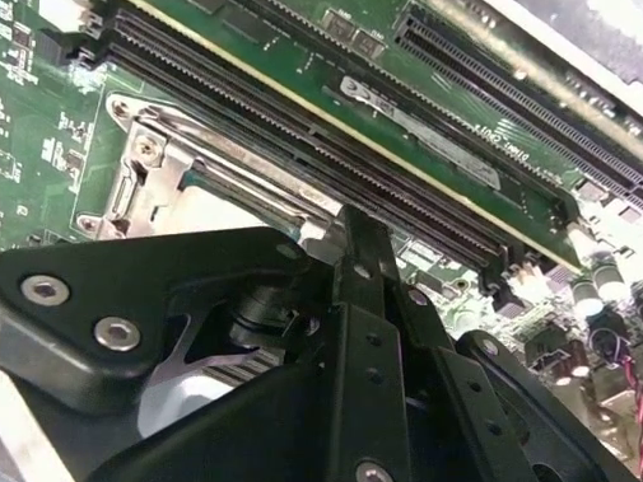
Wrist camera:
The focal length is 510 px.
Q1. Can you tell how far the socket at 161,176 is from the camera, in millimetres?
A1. Roughly 164 mm.

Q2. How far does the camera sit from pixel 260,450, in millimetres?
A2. Roughly 69 mm.

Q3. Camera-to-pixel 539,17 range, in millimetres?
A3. Roughly 58 mm.

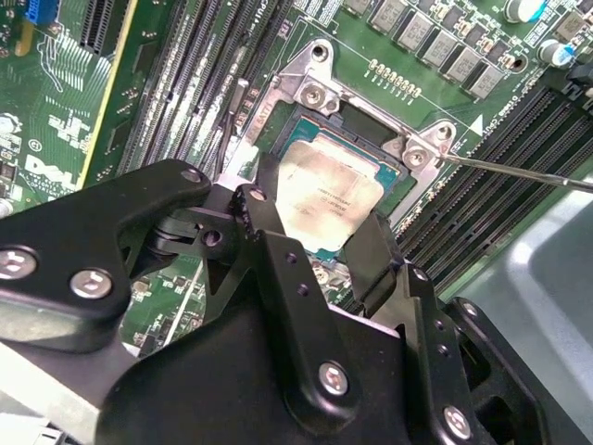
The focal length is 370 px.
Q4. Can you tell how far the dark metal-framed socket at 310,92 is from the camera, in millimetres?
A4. Roughly 132 mm.

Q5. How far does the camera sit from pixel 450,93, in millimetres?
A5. Roughly 134 mm.

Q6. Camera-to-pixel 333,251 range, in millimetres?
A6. Roughly 165 mm.

